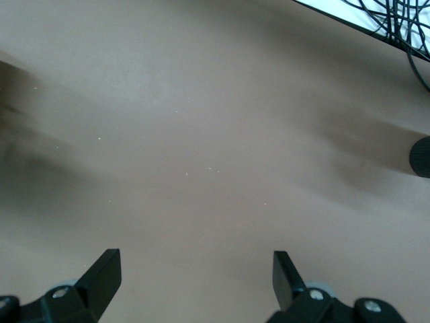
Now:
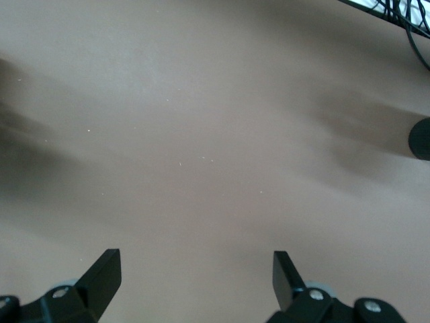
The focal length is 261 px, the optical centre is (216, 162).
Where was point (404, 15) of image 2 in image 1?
[404, 39]
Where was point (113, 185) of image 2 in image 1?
[120, 192]
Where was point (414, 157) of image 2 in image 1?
[414, 174]
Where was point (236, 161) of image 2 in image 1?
[242, 172]
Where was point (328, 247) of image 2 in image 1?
[330, 260]
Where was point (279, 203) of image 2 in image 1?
[283, 215]
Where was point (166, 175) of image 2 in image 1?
[173, 185]
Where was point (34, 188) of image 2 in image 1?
[43, 193]
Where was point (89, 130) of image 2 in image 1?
[99, 139]
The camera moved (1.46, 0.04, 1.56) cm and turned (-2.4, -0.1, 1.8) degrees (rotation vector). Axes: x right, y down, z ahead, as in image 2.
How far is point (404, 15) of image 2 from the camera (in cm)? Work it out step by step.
In image 1: (404, 39)
Lens distortion: small
Corrected for the turn = (404, 39) rotated by (2.4, 0.1, -1.8) degrees = (405, 19)
Disparity in y = 19 − 15 = 4 px, too small to triangulate
Estimated depth ≈ 54.1 cm
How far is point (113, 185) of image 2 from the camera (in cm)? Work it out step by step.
In image 1: (120, 192)
Lens distortion: small
Corrected for the turn = (120, 192) rotated by (2.4, 0.1, -1.8) degrees = (122, 184)
Disparity in x = 122 − 113 = 9 px, too small to triangulate
Estimated depth ≈ 59.7 cm
